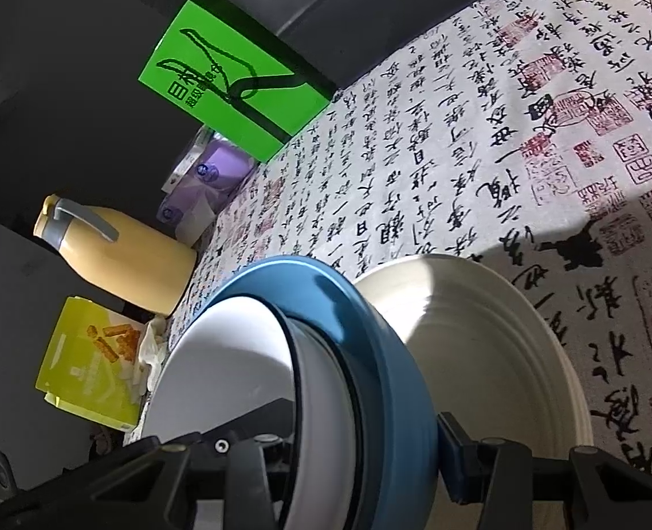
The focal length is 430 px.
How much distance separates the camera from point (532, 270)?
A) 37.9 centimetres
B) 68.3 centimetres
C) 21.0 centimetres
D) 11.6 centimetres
C
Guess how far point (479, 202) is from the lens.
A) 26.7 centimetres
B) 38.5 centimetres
A
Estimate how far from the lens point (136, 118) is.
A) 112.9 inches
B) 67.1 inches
A
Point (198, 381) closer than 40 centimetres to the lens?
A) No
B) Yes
B
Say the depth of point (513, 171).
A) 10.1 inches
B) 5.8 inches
A
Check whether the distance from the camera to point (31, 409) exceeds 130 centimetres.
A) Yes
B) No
A
